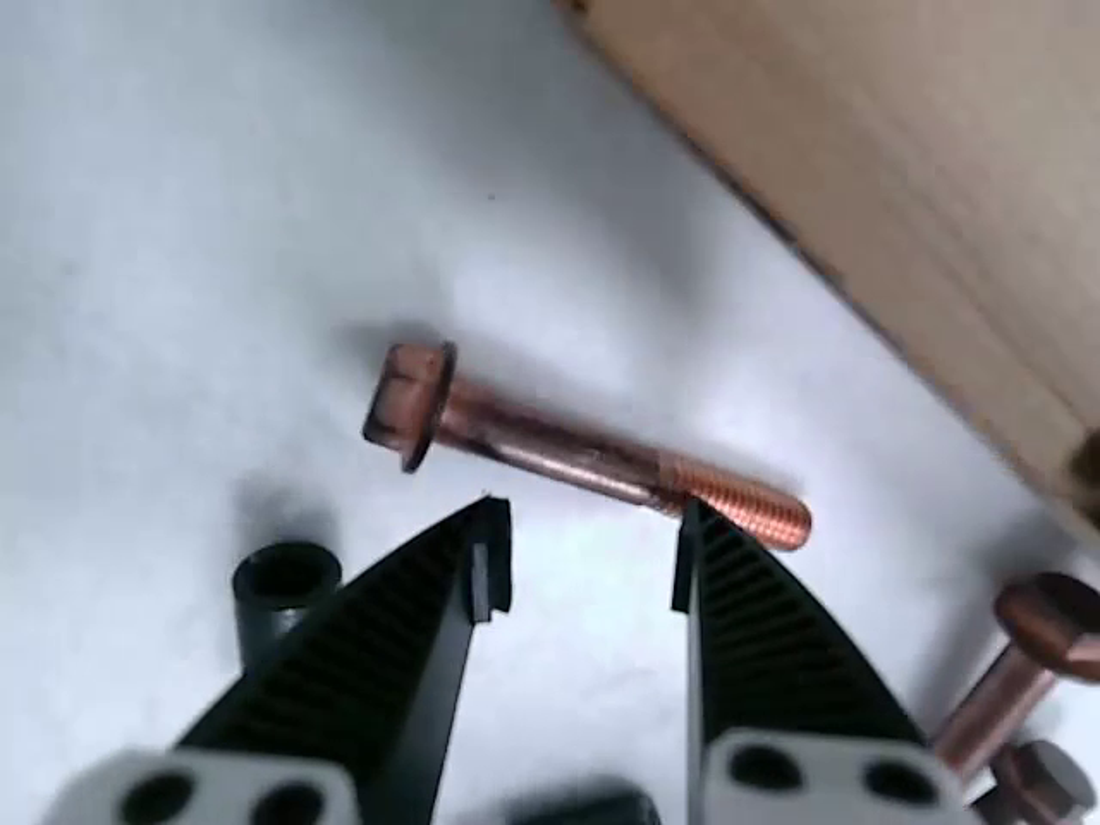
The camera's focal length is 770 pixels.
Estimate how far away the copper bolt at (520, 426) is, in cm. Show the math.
Physical size ≈ 6.2 cm
Opposite edges: (375, 396), (740, 472)
Size in the image = √((740 − 375)² + (472 − 396)²) = 373 px
Depth = focal length × physical size / size in the image = 770 × 6.2 / 373 = 12.8 cm
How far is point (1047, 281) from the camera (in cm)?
11.5
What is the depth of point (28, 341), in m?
0.125
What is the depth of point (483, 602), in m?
0.119
